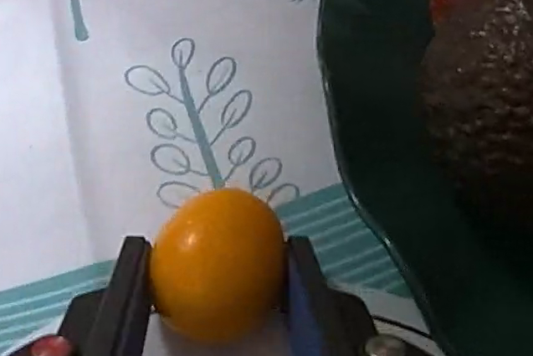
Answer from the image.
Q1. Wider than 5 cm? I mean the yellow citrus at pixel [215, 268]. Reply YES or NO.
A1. NO.

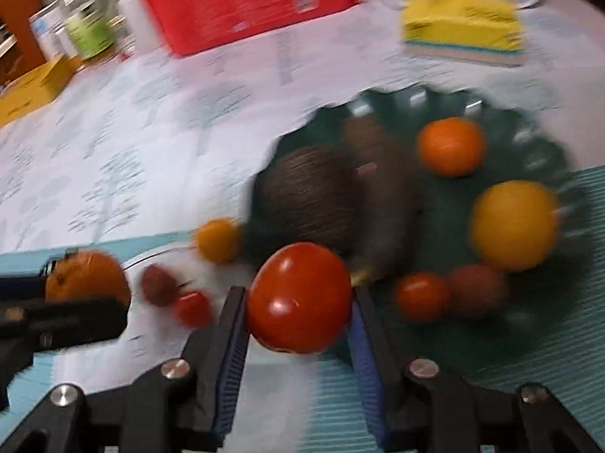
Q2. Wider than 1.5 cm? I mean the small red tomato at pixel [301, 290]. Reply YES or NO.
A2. YES.

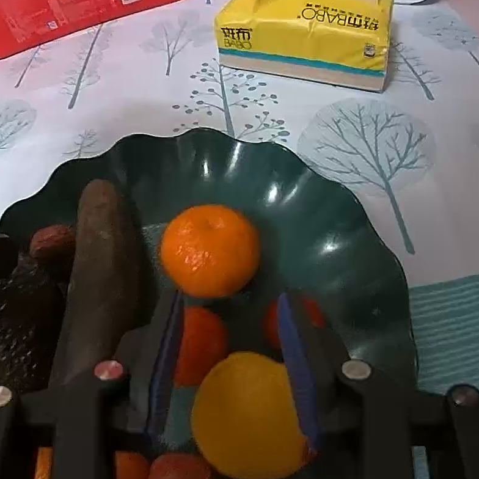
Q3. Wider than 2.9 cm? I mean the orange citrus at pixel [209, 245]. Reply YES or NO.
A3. YES.

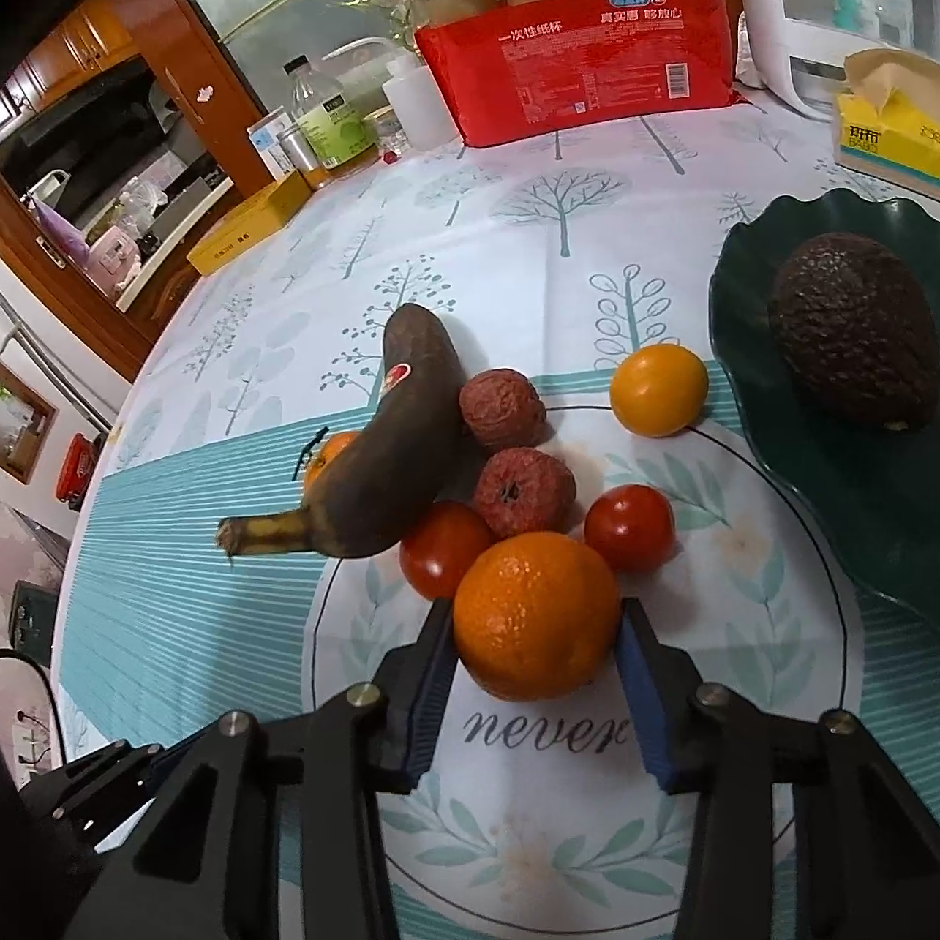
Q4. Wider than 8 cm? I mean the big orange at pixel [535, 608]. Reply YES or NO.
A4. NO.

